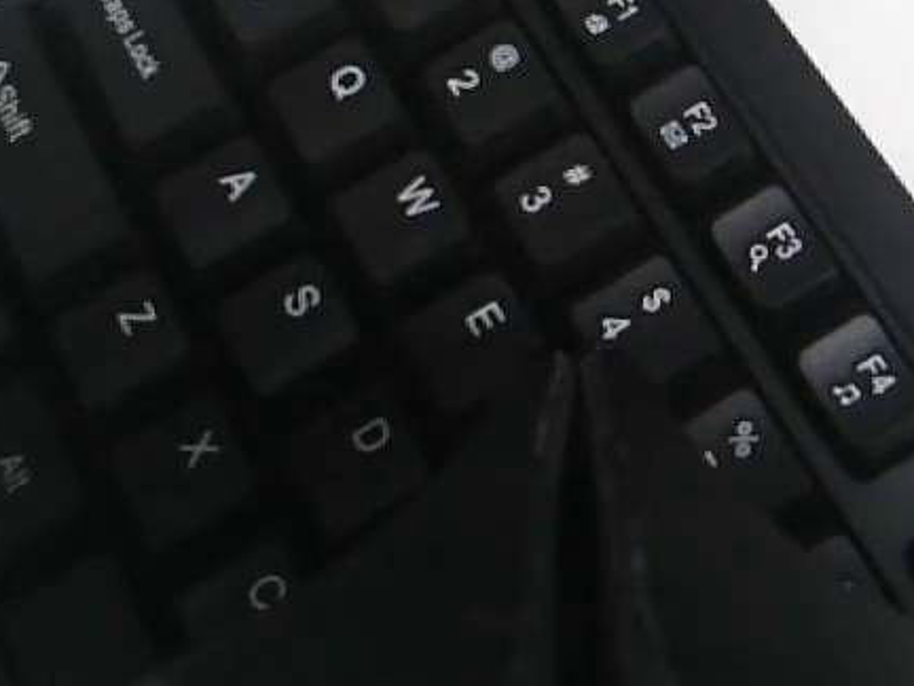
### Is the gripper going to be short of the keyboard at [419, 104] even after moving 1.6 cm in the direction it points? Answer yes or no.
Yes.

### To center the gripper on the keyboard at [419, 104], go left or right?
left

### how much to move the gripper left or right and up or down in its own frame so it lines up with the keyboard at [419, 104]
Left by 2.0 cm and up by 3.5 cm.

